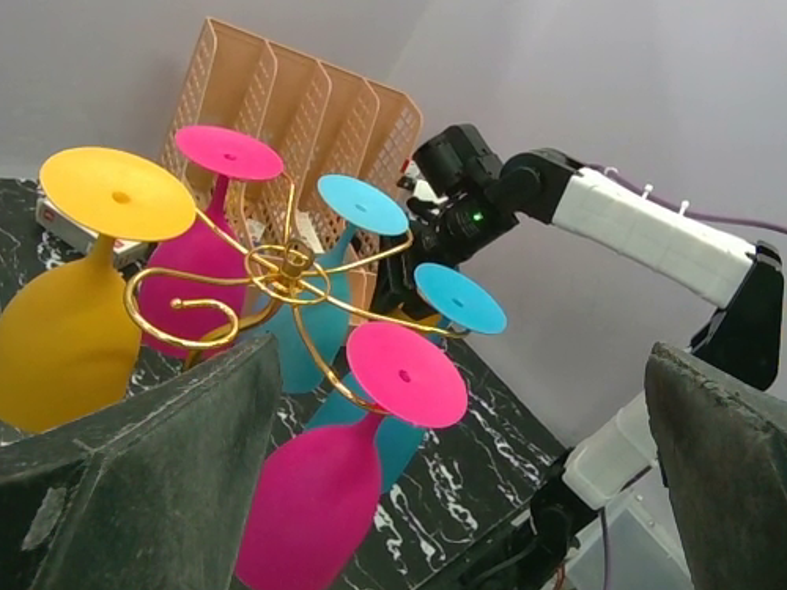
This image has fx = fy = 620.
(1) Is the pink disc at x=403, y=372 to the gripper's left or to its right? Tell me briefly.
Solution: The lateral correction needed for the pink disc at x=403, y=372 is to the left.
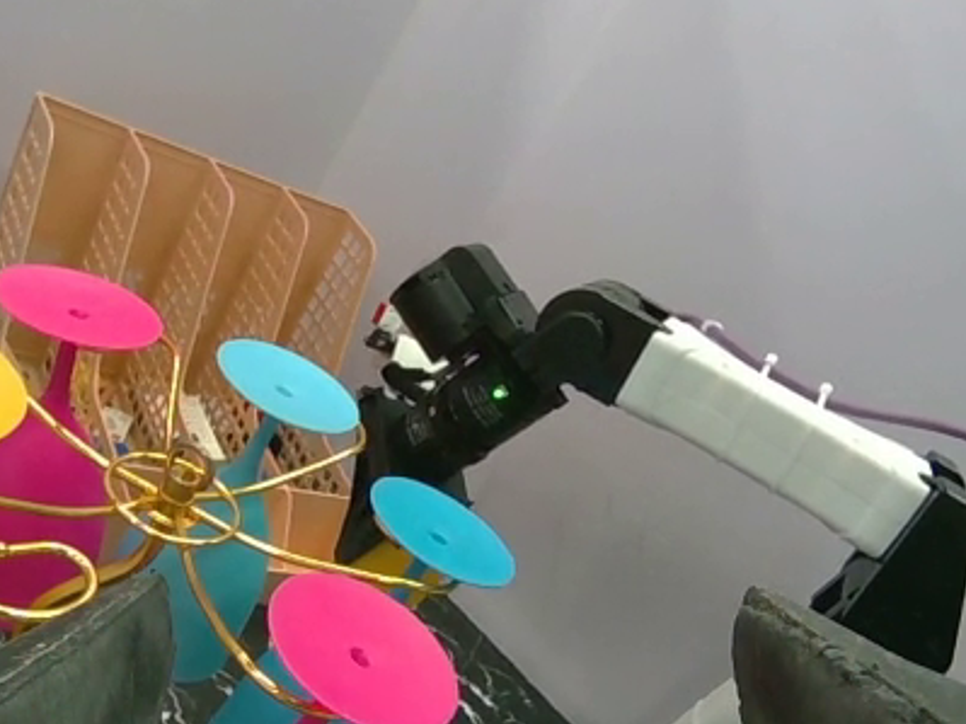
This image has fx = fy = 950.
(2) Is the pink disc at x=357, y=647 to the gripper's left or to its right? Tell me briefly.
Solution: The lateral correction needed for the pink disc at x=357, y=647 is to the left.
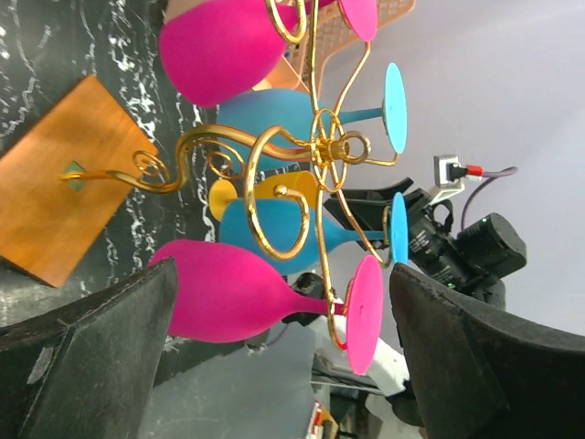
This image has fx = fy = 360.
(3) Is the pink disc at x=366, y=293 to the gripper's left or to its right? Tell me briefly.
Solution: The lateral correction needed for the pink disc at x=366, y=293 is to the right.
